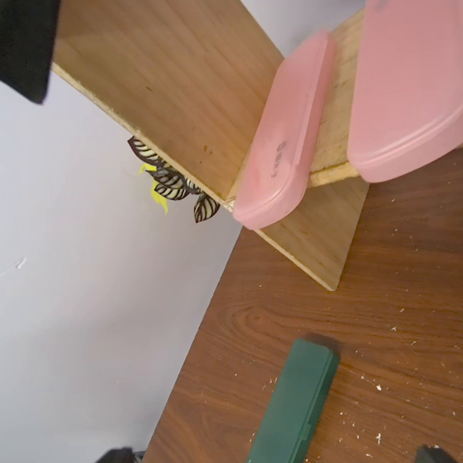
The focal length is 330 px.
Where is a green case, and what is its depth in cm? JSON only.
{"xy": [295, 422], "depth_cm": 41.5}
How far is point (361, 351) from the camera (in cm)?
42.1
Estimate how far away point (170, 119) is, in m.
0.347
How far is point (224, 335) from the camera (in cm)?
66.3
